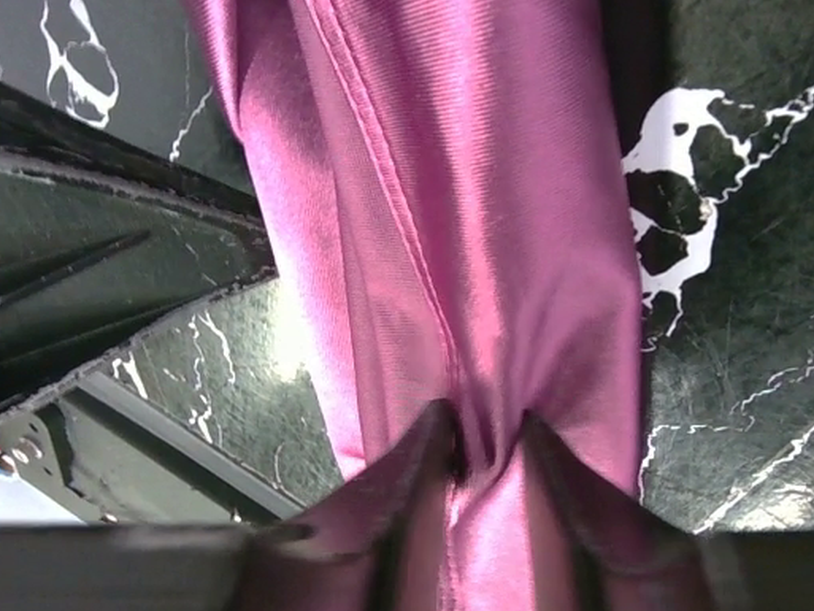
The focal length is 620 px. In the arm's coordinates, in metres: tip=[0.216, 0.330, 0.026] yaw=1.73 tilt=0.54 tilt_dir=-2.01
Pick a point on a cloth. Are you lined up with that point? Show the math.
Cloth: pixel (418, 102)
Spot straight below the gripper: (482, 424)
Error right in the image ≈ -0.005 m
Error up in the image ≈ 0.075 m
Image right, in the arm's axes = (cos(yaw), sin(yaw)) = (cos(1.73), sin(1.73)) = (-0.159, 0.987)
Image up, in the arm's axes = (-sin(yaw), cos(yaw)) = (-0.987, -0.159)
Move = error right × image right + error up × image up = -0.005 × (-0.159, 0.987) + 0.075 × (-0.987, -0.159) = (-0.073, -0.017) m
New position = tip + move = (0.216, 0.330) + (-0.073, -0.017) = (0.143, 0.313) m
Distance to move = √((-0.073)² + (-0.017)²) = 0.075 m
Lined up (within 0.02 m)? 0.075 ≥ 0.02, so no
